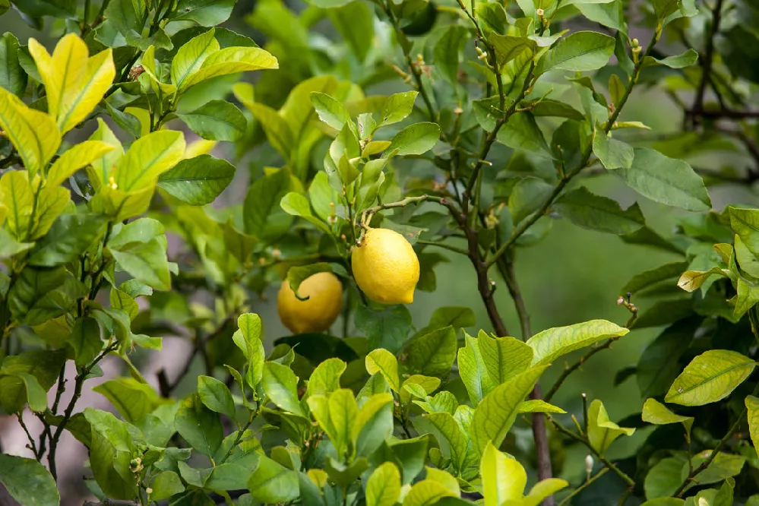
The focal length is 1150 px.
1. What's the distance from my viewpoint to the ripe yellow lemon @ <386, 267>? Measure in inches. Roughly is fine.
44 inches
2. What's the range from the camera to the thin twig @ <592, 450>? Measure in inches. Roughly is fine.
49 inches
3. What's the camera's distance to the green leaf @ <570, 339>? Measure in inches. Roughly is fine.
41 inches
4. Check which of the spot at pixel <89, 264> and the spot at pixel <78, 20> is farther from the camera.
the spot at pixel <78, 20>
5. Could you check which is nearer to the camera, the spot at pixel <665, 177> or the spot at pixel <16, 208>?
the spot at pixel <16, 208>
6. how far between the spot at pixel <16, 208> and the thin twig @ <592, 450>
Measure in inches. Roughly is fine.
26 inches
